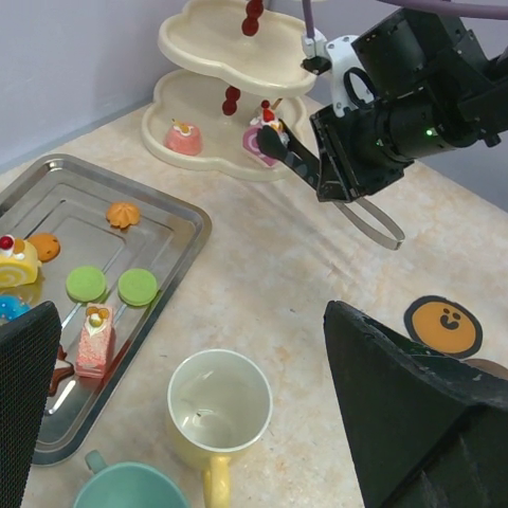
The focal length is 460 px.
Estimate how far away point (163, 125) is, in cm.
70.2
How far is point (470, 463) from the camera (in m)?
0.071
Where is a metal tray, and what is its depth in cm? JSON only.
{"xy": [60, 195], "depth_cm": 59.9}
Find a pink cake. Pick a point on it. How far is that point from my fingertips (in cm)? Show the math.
Where the fingertips would meet: pixel (191, 313), depth ≈ 14.9 cm
Pink cake: pixel (98, 333), depth ≈ 44.0 cm
Ahead = object depth - fingertip depth = 44.0 - 14.9 = 29.1 cm
Right of the fingertips ≈ -8.9 cm
Down from the fingertips ≈ 5.7 cm
Distance = sqrt(ahead^2 + right^2 + down^2) = sqrt(29.1^2 + (-8.9)^2 + 5.7^2) = 31.0 cm
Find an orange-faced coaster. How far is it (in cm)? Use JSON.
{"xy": [440, 323], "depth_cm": 52.9}
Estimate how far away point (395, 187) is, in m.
0.673
